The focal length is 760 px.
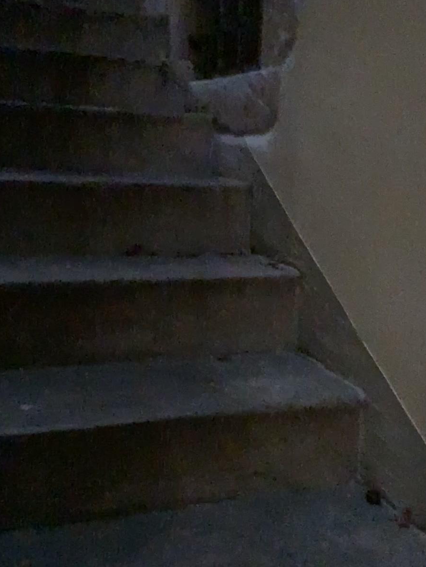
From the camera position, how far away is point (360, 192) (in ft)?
4.91

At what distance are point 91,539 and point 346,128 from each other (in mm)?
911

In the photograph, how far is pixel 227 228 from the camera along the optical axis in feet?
6.51

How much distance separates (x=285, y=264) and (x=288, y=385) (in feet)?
1.31

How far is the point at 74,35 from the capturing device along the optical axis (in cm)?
257

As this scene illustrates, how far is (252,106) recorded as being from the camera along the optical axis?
2.05 m

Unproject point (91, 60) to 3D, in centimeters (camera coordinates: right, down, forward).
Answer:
(-39, -72, 247)

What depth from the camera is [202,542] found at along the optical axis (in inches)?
49.9

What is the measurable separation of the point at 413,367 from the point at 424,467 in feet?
0.58

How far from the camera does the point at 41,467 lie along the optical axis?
129 centimetres

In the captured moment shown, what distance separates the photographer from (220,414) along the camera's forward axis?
55.0 inches

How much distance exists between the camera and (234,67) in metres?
2.48

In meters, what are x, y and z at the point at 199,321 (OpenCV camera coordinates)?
(-0.03, 0.08, 1.69)

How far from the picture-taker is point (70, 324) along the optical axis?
62.7 inches

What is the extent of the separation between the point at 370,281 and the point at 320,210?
9.7 inches

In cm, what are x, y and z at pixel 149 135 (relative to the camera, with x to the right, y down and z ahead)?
(-19, -44, 224)
